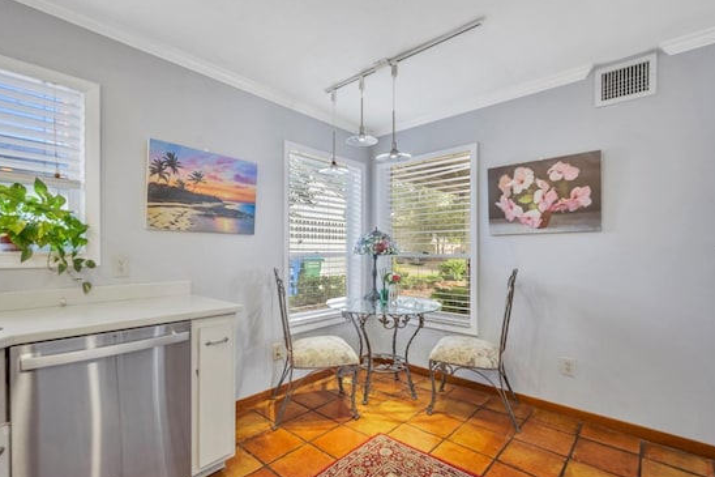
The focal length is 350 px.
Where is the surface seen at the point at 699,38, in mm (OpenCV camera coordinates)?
(1980, -1151, 2113)

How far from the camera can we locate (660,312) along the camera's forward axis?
220 centimetres

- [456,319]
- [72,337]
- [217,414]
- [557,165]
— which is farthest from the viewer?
[456,319]

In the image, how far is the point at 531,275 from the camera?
2.67m

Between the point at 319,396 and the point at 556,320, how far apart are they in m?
1.91

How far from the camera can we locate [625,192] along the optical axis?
2.33m

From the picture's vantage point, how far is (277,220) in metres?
2.79

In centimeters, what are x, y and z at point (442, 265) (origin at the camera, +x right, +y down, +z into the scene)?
(78, 26, 321)

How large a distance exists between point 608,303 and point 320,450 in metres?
2.11

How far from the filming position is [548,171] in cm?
260

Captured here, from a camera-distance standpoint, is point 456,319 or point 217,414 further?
point 456,319

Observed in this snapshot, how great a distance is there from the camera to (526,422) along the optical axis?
2.39m

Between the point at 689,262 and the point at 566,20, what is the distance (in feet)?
5.18

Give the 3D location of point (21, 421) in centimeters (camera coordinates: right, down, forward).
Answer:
(-122, 67, 121)

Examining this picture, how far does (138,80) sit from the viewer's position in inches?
82.0

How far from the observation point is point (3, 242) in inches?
64.3

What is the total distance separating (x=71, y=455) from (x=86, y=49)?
78.8 inches

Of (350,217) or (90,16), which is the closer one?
(90,16)

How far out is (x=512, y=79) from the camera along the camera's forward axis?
2646 millimetres

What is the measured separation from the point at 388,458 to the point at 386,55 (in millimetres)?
2477

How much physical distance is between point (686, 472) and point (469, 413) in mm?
1161

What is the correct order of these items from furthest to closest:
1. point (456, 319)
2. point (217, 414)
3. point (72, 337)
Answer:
point (456, 319), point (217, 414), point (72, 337)
